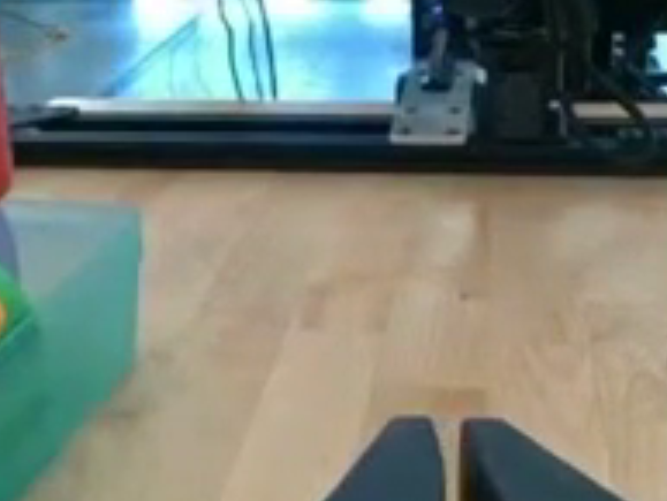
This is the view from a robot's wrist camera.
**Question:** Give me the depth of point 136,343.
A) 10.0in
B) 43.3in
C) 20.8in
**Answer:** C

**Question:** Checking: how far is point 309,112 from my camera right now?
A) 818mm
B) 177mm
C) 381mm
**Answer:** A

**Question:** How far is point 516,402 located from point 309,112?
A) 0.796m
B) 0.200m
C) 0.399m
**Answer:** C

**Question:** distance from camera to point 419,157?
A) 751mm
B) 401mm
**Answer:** A

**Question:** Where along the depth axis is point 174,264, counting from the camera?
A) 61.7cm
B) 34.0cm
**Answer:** A

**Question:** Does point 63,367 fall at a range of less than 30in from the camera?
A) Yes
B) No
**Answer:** A

